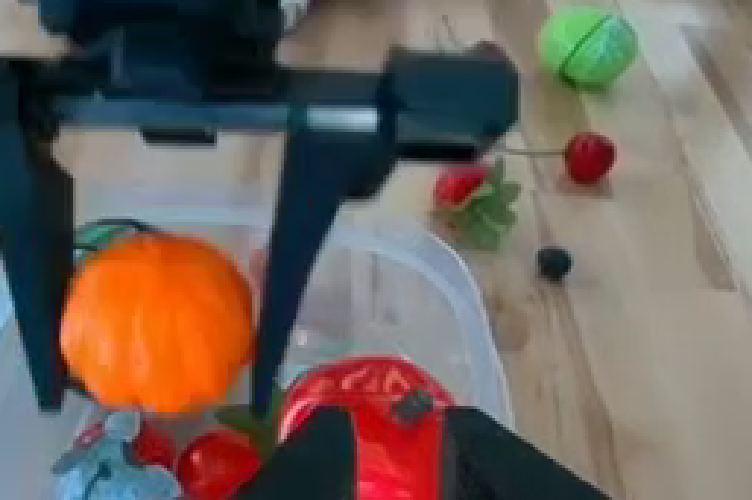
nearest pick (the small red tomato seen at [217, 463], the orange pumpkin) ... orange pumpkin
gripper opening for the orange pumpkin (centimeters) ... 5
